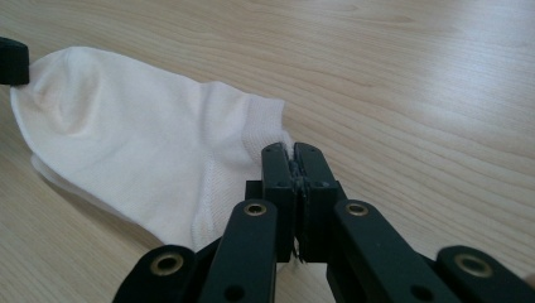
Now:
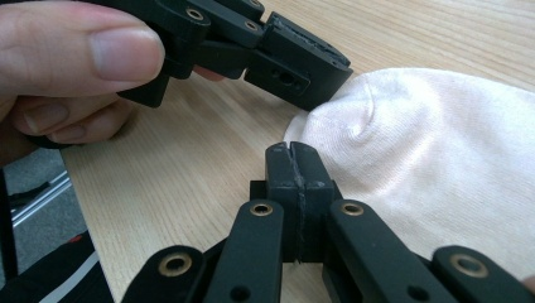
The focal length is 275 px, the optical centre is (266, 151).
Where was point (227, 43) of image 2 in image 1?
out of view
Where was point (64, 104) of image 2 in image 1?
out of view
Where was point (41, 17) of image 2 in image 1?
out of view
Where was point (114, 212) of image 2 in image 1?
out of view
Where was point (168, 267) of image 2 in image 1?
on the gripper
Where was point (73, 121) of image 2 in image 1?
out of view
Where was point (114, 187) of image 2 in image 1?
out of view
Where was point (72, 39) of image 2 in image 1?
out of view
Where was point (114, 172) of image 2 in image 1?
out of view
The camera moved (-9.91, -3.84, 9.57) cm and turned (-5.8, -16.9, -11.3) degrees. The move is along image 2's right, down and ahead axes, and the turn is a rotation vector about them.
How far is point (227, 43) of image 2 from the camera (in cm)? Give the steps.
In image 1: out of view, so can't triangulate
Depth by eye ≈ 8.3 cm
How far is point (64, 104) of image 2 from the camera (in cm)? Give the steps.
In image 1: out of view, so can't triangulate
Depth by eye ≈ 9.7 cm
